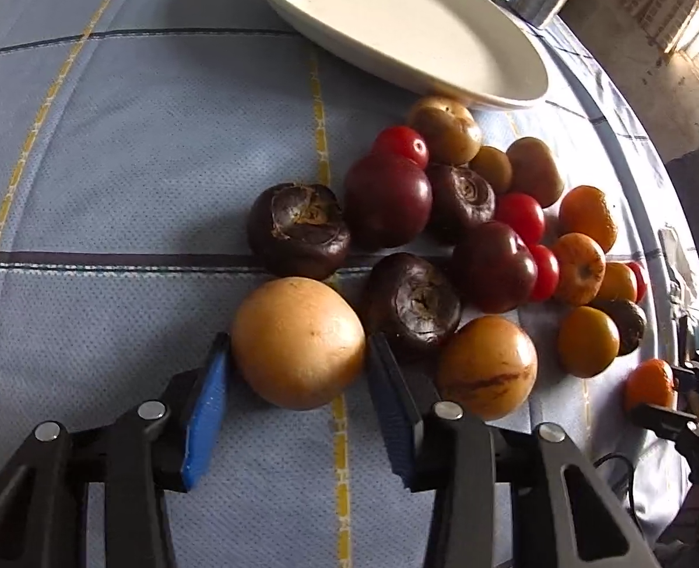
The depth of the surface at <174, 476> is 6.1 cm.
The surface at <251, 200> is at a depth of 14.9 cm.
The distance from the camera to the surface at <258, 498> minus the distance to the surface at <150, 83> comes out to -3.8 cm.
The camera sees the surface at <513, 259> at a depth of 13.8 cm.
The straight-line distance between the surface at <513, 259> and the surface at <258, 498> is 13.5 cm.
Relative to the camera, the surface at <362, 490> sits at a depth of 12.5 cm.
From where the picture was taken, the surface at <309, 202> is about 13.4 cm away.
